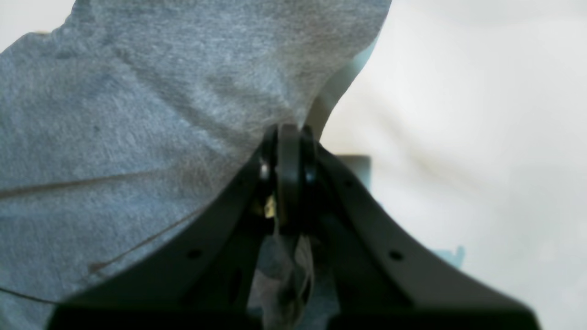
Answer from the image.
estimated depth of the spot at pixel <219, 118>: 148 millimetres
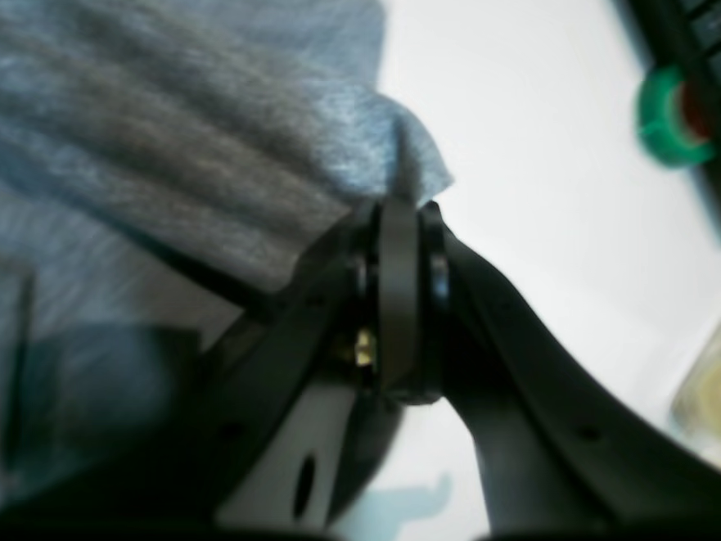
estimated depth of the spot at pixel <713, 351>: 232 millimetres
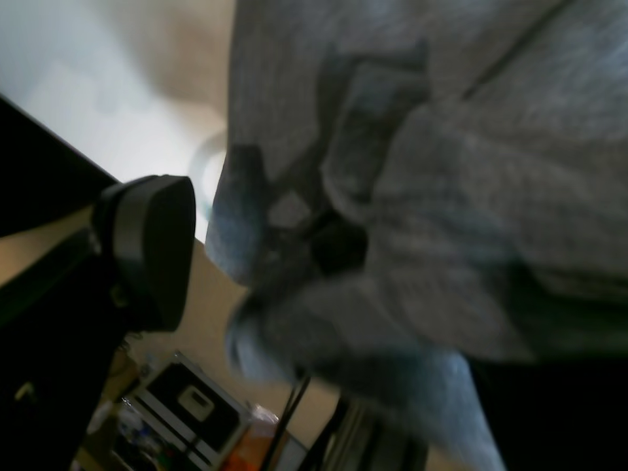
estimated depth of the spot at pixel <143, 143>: 228 millimetres
